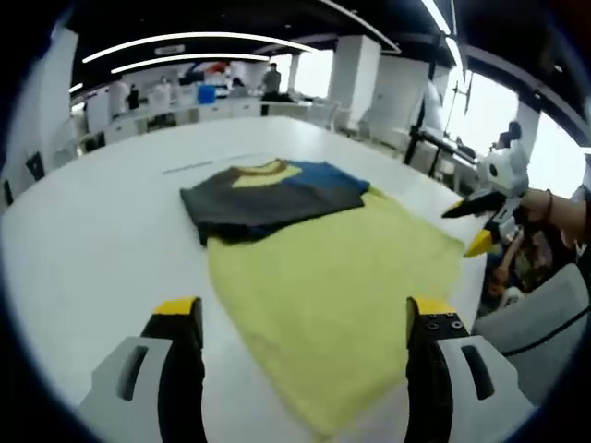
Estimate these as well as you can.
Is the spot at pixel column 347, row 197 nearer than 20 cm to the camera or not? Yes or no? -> No.
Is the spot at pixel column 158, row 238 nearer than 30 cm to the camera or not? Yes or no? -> Yes.
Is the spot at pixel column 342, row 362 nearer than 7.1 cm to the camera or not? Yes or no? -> No.
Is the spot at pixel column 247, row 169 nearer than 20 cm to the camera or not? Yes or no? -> No.
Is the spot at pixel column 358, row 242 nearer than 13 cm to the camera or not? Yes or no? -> No.
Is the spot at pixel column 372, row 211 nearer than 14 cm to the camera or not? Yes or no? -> No.
